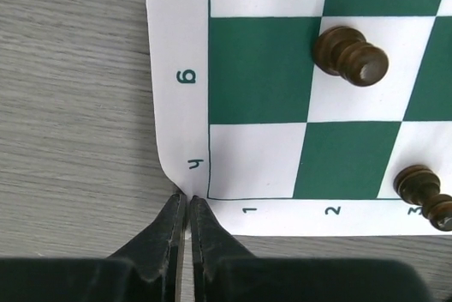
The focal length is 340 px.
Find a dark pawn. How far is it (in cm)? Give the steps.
Position in the image: (342, 52)
Endpoints: (317, 41), (386, 70)
Apparent size = √((386 − 317)² + (70 − 41)²) = 75 px
Real size ≈ 2.4 cm
Depth = focal length × real size / apparent size = 340 × 2.4 / 75 = 10.9 cm
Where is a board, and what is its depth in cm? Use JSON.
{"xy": [291, 150], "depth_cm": 13.6}
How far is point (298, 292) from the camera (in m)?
0.03
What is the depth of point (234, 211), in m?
0.15
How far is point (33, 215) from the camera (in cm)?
15.6
